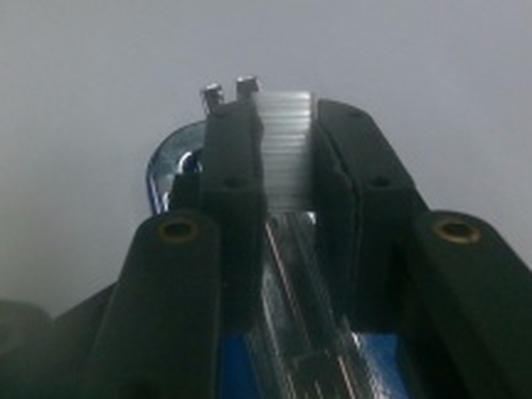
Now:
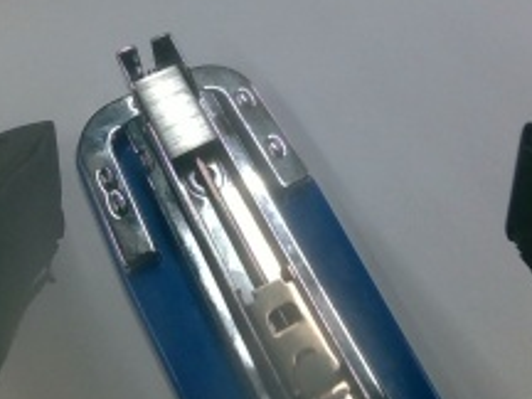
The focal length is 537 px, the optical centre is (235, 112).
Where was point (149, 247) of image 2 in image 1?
hidden
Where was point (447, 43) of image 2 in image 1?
out of view
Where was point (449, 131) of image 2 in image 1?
[527, 211]
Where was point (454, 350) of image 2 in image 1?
out of view
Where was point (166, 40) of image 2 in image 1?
[252, 82]
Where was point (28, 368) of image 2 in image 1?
hidden
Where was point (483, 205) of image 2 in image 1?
out of view
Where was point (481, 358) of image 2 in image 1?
out of view
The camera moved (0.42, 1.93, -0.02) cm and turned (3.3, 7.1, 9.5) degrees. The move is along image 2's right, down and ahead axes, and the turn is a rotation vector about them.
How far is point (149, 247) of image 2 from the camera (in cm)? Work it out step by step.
In image 1: hidden, so can't triangulate
Depth by eye: about 13.1 cm
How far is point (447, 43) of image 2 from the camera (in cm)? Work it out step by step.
In image 1: out of view, so can't triangulate
Depth by eye: about 18.1 cm
